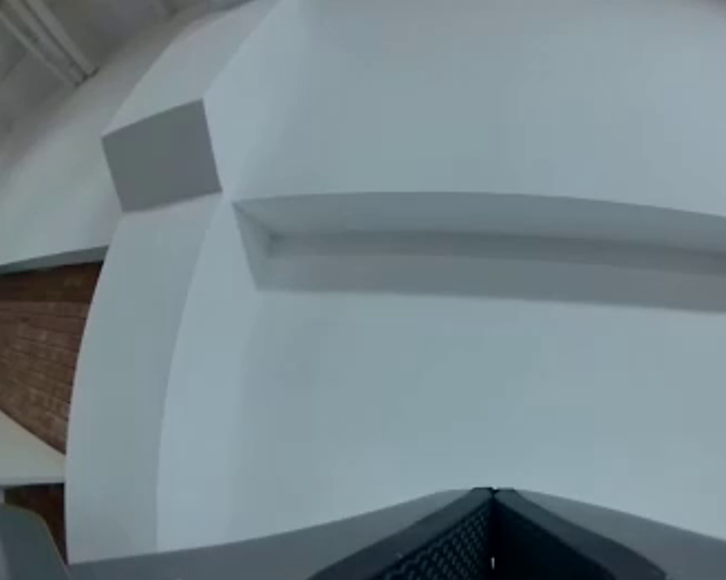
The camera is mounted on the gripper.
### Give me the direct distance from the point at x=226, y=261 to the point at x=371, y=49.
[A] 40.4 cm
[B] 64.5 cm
B

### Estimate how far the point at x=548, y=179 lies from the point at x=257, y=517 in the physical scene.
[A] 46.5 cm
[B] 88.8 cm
B

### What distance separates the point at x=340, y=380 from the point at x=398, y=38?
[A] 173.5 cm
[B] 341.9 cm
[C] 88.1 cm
C

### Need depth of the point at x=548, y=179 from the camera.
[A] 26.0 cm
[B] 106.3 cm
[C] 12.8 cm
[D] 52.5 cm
D

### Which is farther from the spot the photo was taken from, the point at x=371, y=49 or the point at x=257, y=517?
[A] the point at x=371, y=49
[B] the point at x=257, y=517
A

